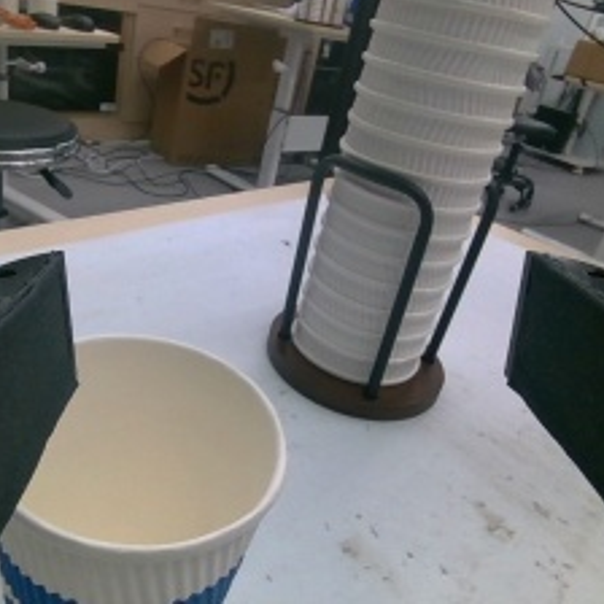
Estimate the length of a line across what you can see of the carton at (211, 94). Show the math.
Real size ~ 62.9 cm
Edges: (211, 20), (211, 163)
Size in pixels = 163 - 20 = 143 px
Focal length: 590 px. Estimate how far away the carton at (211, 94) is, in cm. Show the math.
Distance from the camera = focal length * real size / size in pixels = 590 * 62.9 / 143 = 259.5 cm
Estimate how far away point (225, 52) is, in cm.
256.5
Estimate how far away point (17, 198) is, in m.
1.877
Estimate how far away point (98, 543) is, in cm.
11.8
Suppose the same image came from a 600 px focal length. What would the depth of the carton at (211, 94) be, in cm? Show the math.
Distance from the camera = focal length * real size / size in pixels = 600 * 62.9 / 143 = 263.9 cm
